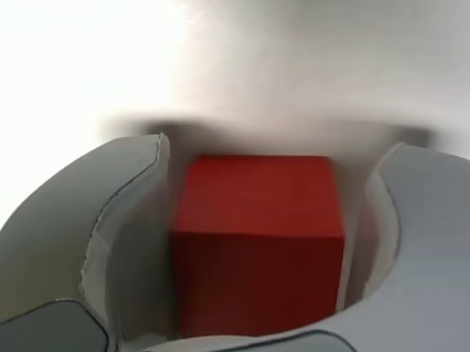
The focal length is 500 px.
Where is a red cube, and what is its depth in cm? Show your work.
Position in the image: (256, 245)
Endpoints: (170, 245), (343, 245)
Apparent span = 343 - 170 = 173 px
Physical span ≈ 3.9 cm
Depth = focal length * physical span / apparent span = 500 * 3.9 / 173 = 11.3 cm
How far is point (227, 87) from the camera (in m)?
0.14
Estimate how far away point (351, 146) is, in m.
0.14
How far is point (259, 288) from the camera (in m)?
0.12
